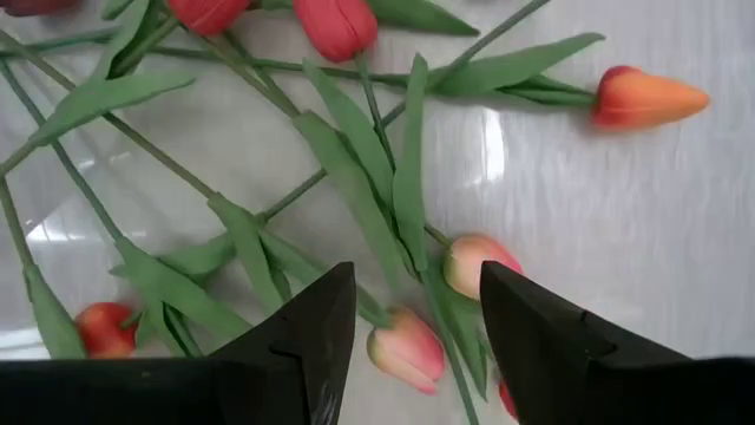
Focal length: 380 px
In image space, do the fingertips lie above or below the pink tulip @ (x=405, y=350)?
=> The fingertips appear above the pink tulip @ (x=405, y=350) in the picture.
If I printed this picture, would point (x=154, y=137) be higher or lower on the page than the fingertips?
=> Point (x=154, y=137) is higher in the picture.
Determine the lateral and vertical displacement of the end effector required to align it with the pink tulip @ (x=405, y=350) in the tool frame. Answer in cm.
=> Move 0.1 centimeters right and 8.0 centimeters down.
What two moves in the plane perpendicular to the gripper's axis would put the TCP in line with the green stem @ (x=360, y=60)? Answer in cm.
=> Move the gripper 2.3 centimeters left and 6.1 centimeters up.
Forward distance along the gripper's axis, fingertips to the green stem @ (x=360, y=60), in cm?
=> Roughly 12.4 centimeters.
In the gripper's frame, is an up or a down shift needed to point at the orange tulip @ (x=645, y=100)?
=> Move the gripper up.
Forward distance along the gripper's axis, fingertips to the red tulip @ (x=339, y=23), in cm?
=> Roughly 10.9 centimeters.
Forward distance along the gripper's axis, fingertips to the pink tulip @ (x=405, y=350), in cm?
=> Roughly 6.5 centimeters.
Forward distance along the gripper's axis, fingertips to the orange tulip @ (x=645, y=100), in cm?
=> Roughly 9.2 centimeters.
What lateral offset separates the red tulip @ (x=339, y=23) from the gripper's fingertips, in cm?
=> Estimate: 3.2 centimeters left.
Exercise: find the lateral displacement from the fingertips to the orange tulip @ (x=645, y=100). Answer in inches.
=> 4.5 inches right, approximately.
